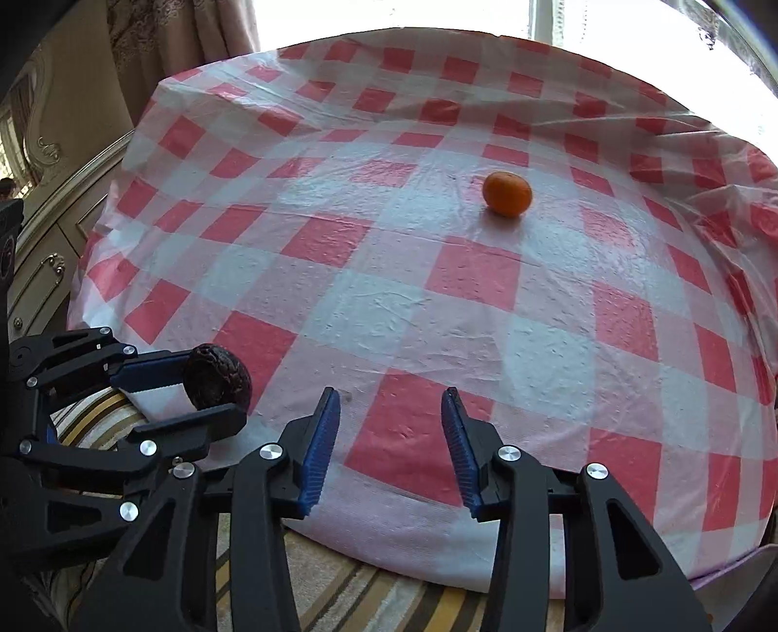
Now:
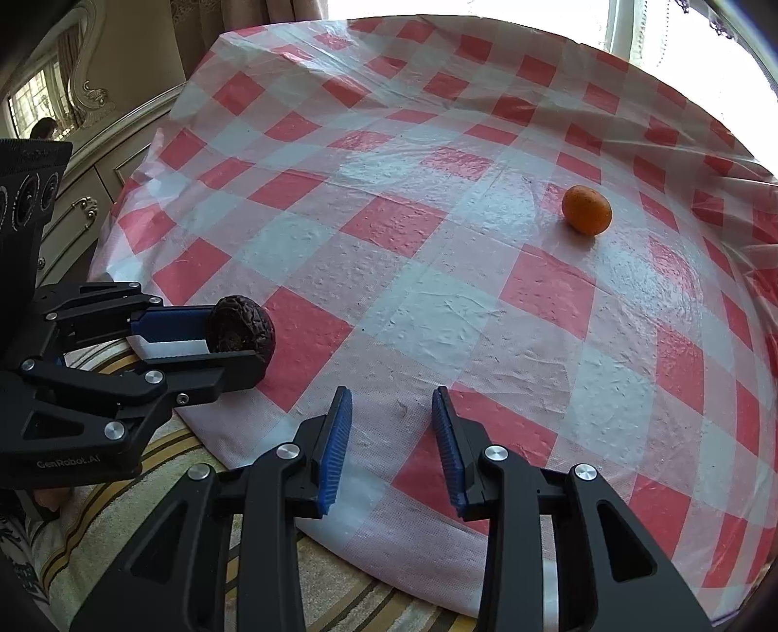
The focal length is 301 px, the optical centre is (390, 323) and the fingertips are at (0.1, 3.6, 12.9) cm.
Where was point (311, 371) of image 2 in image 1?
[265, 377]
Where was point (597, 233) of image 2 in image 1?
[520, 213]
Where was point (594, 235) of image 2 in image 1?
[518, 215]
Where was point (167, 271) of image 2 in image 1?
[136, 312]
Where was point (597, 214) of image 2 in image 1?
[515, 195]
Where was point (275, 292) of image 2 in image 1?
[230, 316]
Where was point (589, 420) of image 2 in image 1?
[526, 384]
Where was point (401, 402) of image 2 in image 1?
[344, 392]
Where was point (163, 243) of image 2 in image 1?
[130, 288]
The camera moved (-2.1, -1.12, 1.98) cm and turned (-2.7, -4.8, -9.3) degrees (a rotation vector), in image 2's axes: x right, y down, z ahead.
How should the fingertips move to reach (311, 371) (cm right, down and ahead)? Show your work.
Same point in image 1: (265, 377)
Lens distortion: small
Without the rotation = (265, 377) rotated by (2.7, 4.8, 9.3) degrees = (289, 343)
Parallax in y = 343 - 371 = -28 px
Pixels from centre = 343 - 323 = 20 px
Depth = (focal length * move down - pixels from centre * move ahead) / parallax = (301 * (-1.12) - 20 * 1.98) / (-28) = (-337.12 - 39.6) / (-28) = -376.72 / (-28) = 13.5 cm
Right of the camera ~ -3.7 cm
Down from the camera ~ 2.2 cm
From the fingertips = (right, down, depth) - fingertips = (-3.7, 2.2, 13.5) - (0.1, 3.6, 12.9) = (-3.8, -1.4, 0.6) cm
Is that point where the fingertips would close? maybe
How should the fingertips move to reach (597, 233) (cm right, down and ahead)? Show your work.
Same point in image 1: (520, 213)
Lens distortion: too large to triangulate
Depth by eye ~ 17.9 cm
Right of the camera ~ 15.5 cm
Down from the camera ~ -6.7 cm
From the fingertips = (right, down, depth) - fingertips = (15.5, -6.7, 17.9) - (0.1, 3.6, 12.9) = (15.4, -10.3, 5.0) cm
Is that point where the fingertips would close? no
